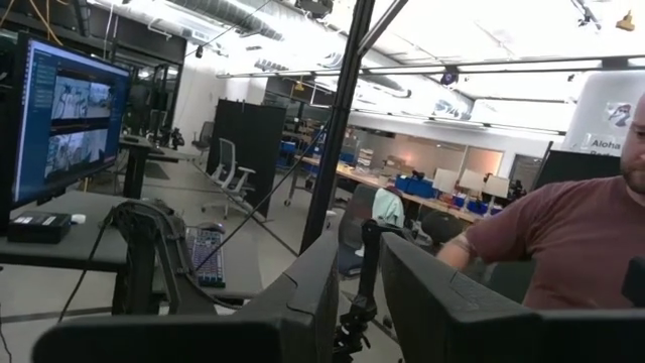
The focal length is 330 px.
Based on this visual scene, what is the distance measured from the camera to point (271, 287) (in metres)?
0.069

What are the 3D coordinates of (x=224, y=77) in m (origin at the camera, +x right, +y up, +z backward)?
(-1.673, 1.787, -5.398)

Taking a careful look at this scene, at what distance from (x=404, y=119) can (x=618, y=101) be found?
10.955ft

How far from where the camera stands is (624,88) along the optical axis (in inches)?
93.37

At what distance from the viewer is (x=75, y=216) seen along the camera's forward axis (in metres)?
1.051

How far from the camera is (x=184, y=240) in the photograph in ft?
1.835

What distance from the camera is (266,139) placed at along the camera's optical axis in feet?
15.564

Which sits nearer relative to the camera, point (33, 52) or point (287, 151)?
point (33, 52)

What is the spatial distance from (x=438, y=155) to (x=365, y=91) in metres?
1.634

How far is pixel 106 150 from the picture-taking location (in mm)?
1327

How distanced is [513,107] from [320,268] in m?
5.870

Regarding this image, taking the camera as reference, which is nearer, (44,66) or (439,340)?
(439,340)

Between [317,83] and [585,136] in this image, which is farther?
[317,83]

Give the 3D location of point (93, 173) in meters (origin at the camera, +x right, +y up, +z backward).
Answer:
(-0.901, 0.043, -1.257)

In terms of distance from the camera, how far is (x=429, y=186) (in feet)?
11.936

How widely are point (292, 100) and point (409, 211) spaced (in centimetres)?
289.3

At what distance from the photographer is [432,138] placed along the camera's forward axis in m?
5.454

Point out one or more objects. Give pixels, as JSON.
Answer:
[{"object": "dark red shirt", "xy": [564, 247]}]
